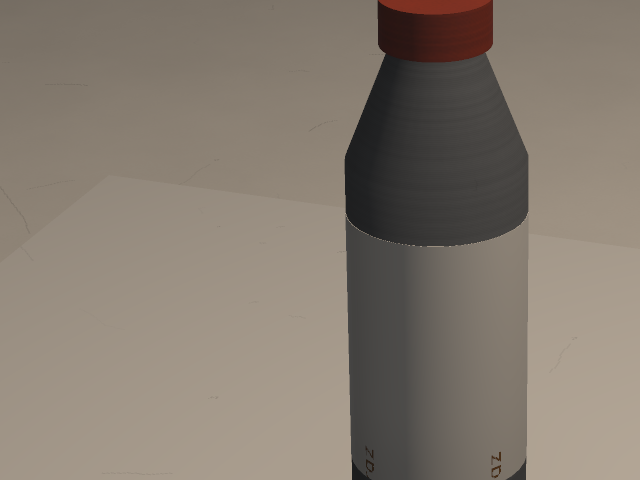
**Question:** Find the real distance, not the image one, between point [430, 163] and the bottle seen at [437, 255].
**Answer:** Roughly 0.025 m in a straight line.

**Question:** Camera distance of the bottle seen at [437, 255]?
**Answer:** That's 0.656 m.

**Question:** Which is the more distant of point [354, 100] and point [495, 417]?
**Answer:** Point [354, 100] sits farther back.

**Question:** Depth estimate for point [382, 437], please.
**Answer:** 0.685 m.

